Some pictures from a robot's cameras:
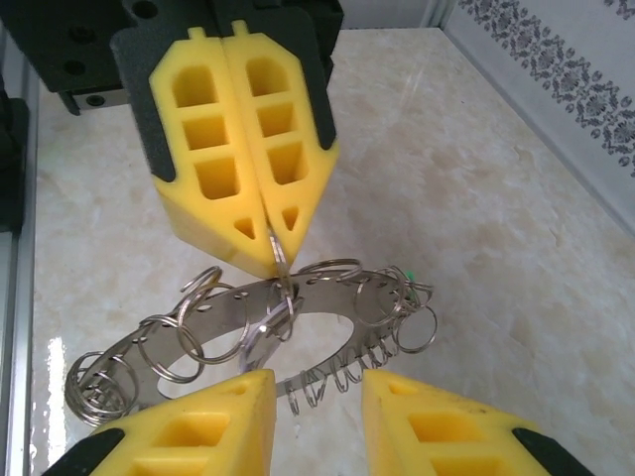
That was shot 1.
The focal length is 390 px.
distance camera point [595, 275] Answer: approximately 0.48m
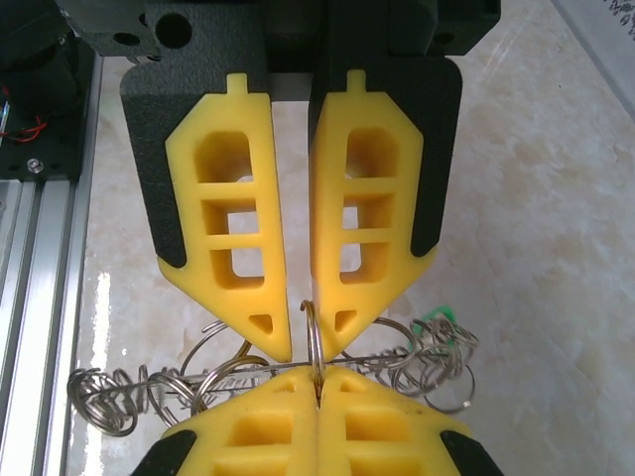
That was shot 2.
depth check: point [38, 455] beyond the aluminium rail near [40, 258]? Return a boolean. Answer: false
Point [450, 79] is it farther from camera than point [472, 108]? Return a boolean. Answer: false
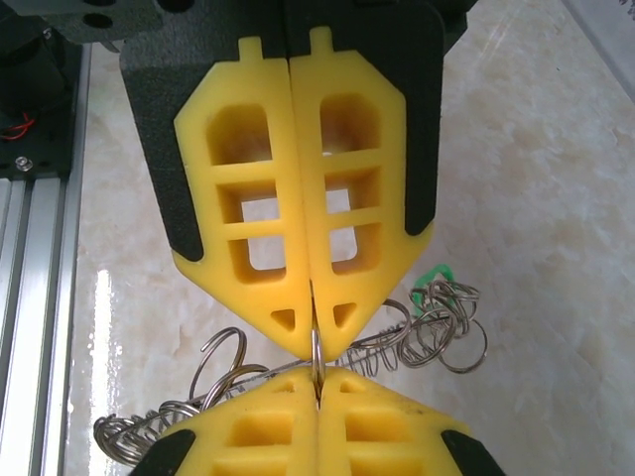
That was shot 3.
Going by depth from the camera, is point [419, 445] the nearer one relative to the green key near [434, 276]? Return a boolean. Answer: true
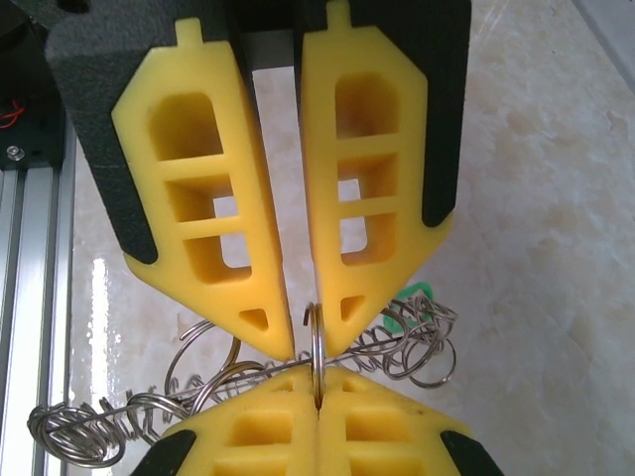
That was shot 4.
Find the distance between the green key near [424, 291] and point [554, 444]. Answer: approximately 0.17m
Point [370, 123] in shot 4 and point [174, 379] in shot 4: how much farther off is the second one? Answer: approximately 0.23m
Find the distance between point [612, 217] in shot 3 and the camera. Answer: approximately 0.44m
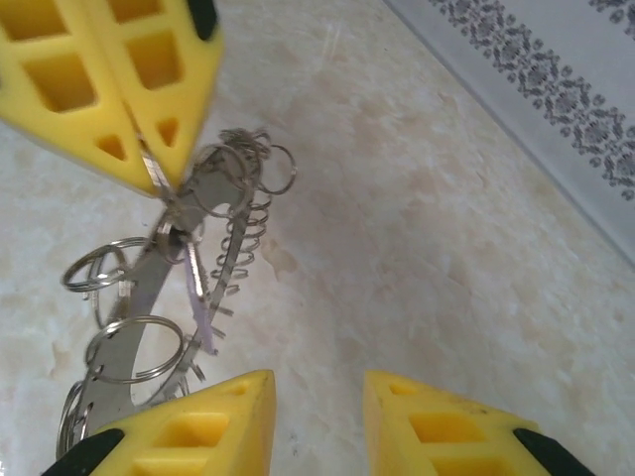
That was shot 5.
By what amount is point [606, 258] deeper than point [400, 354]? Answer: approximately 0.14m
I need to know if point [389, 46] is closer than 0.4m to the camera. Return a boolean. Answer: false
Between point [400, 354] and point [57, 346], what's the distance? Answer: approximately 0.28m
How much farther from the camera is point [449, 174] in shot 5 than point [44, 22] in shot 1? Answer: 0.40m
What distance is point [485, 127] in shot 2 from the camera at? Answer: approximately 0.50m
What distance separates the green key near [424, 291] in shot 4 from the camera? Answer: approximately 0.37m
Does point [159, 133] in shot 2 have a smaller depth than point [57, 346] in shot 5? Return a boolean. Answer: true
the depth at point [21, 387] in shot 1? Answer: approximately 0.31m
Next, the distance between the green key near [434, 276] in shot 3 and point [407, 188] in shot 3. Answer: approximately 0.32m
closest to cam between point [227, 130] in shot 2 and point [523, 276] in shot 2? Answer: point [227, 130] in shot 2
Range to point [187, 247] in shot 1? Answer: approximately 0.40m
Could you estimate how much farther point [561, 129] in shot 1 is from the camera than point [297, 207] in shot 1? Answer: approximately 0.52m
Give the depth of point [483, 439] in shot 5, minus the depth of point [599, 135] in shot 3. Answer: -0.44m
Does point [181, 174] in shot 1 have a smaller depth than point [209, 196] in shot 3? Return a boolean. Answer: false
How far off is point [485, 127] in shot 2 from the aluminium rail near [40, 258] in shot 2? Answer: approximately 0.51m
